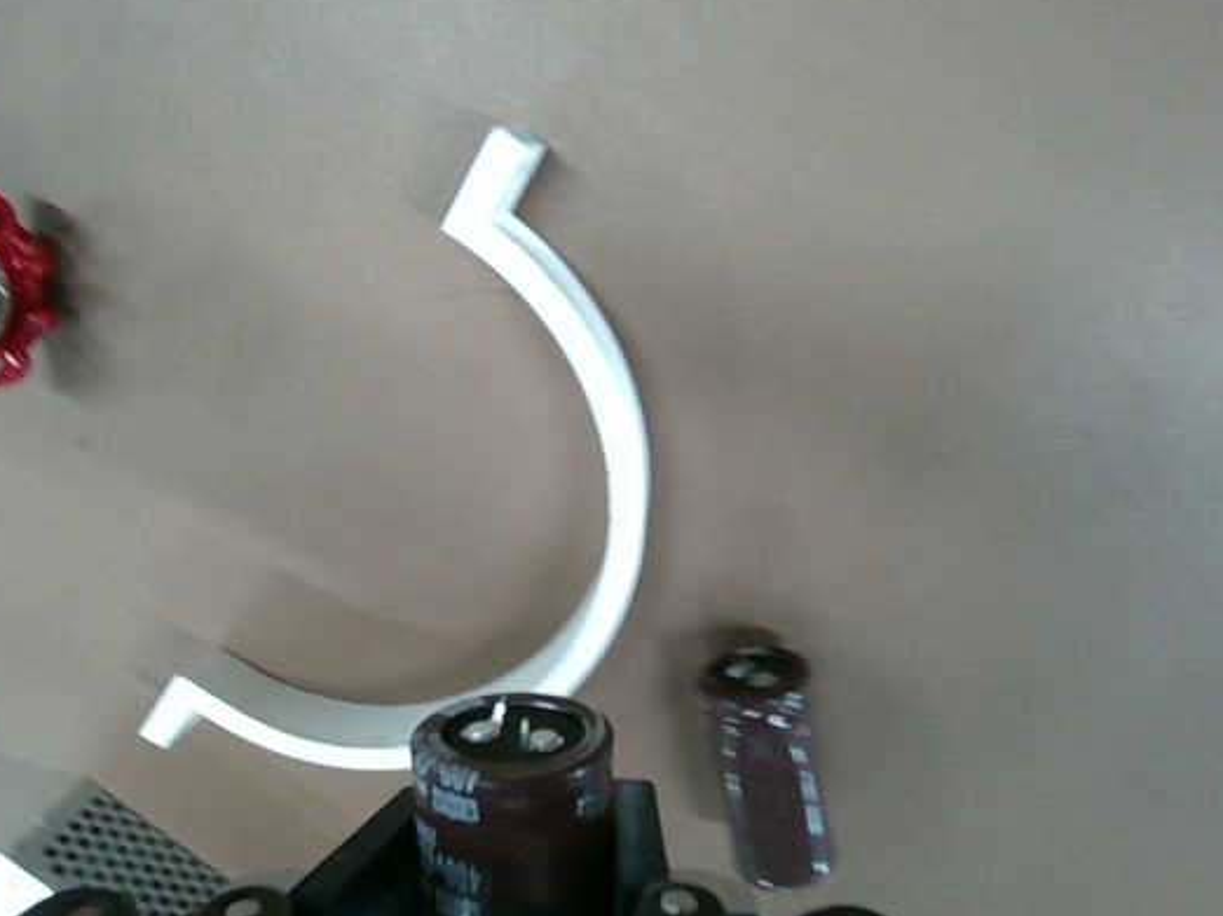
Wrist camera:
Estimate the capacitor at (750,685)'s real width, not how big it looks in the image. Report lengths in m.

0.024 metres

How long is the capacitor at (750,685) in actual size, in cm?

6.7 centimetres

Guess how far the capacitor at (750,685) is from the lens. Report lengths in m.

0.238 metres

